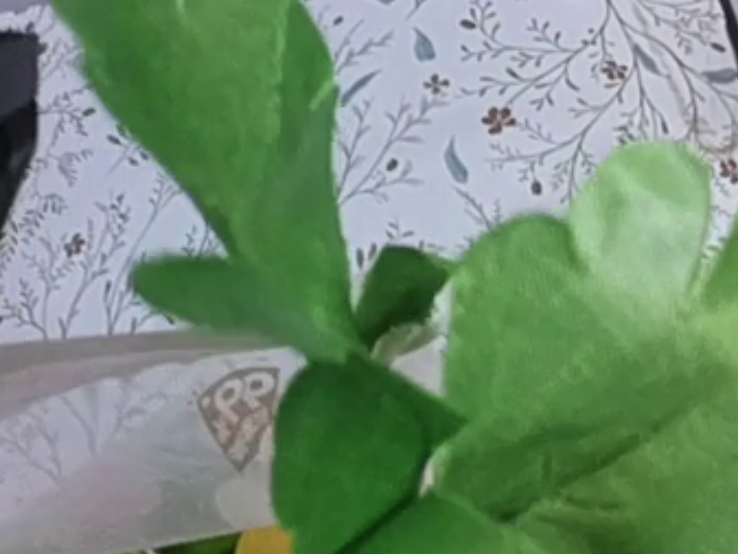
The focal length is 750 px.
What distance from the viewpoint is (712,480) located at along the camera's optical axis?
2.43 inches

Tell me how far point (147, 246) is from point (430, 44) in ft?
0.671

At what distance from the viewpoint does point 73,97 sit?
0.475 metres

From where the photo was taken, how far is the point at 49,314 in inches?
15.20

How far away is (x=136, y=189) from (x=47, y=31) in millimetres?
207

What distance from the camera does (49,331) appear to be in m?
0.380

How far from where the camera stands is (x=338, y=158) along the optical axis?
1.319ft

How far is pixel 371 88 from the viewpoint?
425 mm

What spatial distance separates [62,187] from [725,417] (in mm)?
438

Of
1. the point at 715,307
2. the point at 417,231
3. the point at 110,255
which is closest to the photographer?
the point at 715,307

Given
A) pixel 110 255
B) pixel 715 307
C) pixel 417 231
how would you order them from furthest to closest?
pixel 110 255 > pixel 417 231 > pixel 715 307

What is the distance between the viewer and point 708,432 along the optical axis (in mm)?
60

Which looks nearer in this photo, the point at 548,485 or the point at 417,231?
the point at 548,485

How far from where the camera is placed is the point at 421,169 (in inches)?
15.30

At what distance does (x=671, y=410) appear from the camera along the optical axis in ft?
0.199

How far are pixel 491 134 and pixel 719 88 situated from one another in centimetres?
13.6

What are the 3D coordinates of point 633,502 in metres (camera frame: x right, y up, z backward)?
(0.024, -0.021, -0.064)

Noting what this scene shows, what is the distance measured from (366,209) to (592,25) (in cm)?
18.5

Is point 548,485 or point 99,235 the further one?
point 99,235

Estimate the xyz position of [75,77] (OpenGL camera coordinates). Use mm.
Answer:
(-207, 137, -484)

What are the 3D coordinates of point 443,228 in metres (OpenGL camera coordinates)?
(0.037, 0.024, -0.367)

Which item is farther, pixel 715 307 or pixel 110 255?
pixel 110 255
